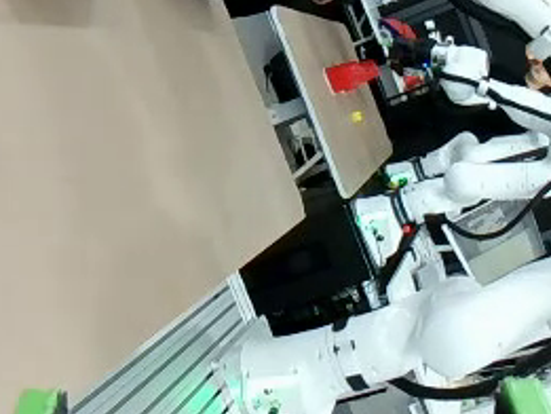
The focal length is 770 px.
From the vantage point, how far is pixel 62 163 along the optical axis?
0.684 meters

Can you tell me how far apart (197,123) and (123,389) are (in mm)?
367

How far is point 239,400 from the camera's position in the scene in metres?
1.114

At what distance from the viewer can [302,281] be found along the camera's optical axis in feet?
7.527

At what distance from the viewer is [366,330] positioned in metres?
1.123

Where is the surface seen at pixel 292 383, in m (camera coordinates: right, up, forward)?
(0.025, -0.264, 1.125)

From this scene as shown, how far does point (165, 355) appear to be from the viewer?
0.997 meters

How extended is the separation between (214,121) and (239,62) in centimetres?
24.9

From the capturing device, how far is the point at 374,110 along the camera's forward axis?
9.982 ft

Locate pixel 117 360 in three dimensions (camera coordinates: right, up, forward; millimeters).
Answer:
(-140, -135, 657)

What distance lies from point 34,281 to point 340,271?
1693mm

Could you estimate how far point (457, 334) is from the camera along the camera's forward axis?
1026 millimetres

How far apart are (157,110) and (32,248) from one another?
1.158ft

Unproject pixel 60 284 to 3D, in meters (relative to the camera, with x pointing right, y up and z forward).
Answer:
(-0.179, -0.065, 0.619)

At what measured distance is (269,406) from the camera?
113.1cm

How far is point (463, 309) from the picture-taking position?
103.6 centimetres
